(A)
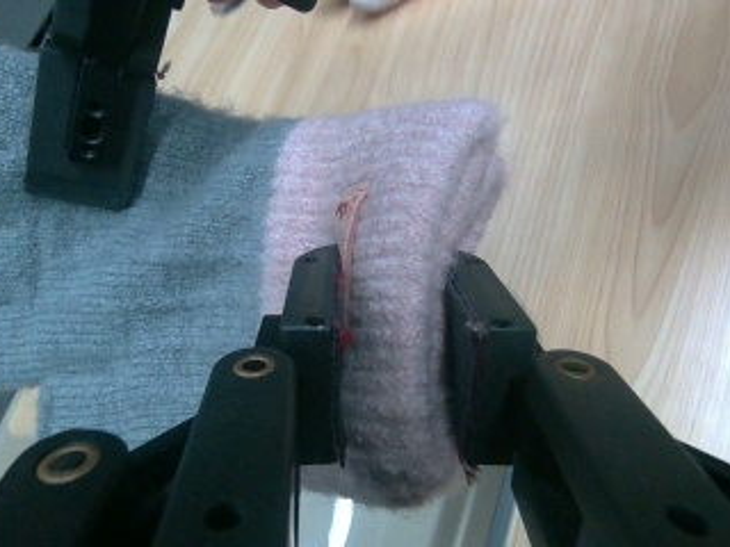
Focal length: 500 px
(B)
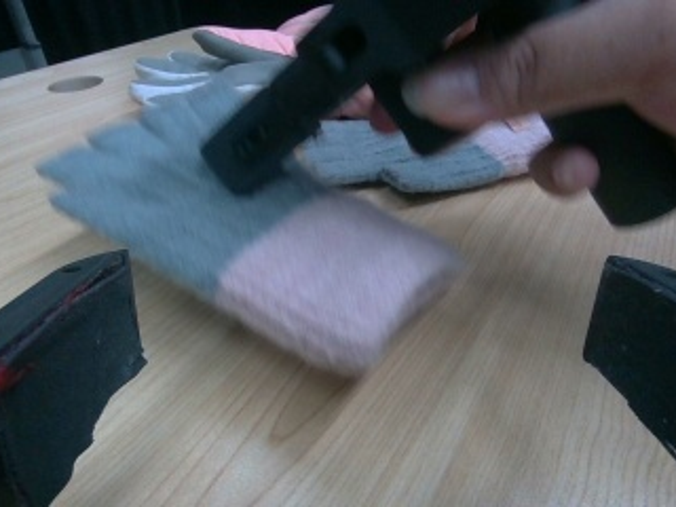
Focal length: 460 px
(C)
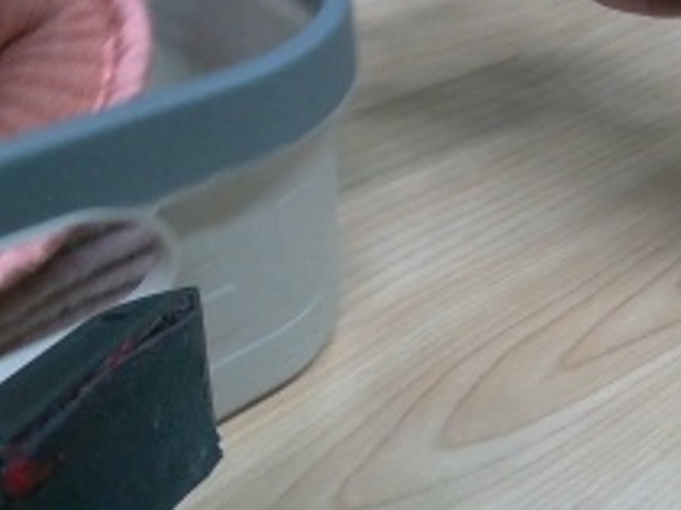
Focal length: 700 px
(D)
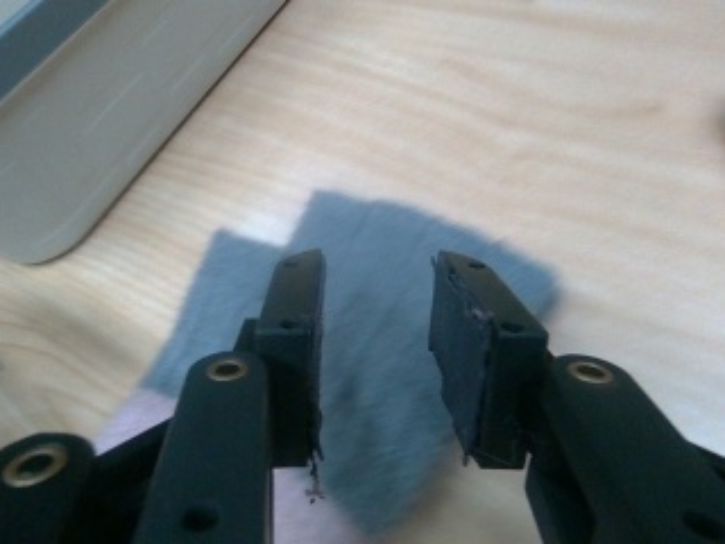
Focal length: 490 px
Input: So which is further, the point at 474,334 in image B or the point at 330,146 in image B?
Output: point at 330,146 in image B
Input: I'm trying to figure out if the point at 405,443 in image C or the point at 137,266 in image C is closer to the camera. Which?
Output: point at 137,266 in image C
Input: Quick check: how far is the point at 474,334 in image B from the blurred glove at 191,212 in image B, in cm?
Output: 11
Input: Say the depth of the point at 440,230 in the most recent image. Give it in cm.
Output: 20
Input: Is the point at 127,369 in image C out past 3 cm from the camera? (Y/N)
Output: Y
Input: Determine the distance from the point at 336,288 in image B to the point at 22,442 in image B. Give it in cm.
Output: 10
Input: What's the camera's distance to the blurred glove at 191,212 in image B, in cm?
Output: 16
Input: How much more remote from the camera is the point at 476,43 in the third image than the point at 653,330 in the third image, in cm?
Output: 11
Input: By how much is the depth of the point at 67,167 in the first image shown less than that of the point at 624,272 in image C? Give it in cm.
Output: 9
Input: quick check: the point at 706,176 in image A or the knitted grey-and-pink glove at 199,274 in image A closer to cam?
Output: knitted grey-and-pink glove at 199,274 in image A
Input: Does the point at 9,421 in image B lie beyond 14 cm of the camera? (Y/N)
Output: N
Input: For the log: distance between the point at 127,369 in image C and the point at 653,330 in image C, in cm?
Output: 15
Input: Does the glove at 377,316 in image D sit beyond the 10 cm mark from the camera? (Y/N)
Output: Y
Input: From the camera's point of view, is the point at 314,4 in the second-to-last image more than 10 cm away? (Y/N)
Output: Y
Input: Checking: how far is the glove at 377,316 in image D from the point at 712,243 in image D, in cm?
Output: 12
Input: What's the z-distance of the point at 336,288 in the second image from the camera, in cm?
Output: 15
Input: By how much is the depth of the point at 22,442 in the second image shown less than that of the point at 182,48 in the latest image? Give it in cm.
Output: 17
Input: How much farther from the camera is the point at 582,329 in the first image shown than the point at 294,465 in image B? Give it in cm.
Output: 12
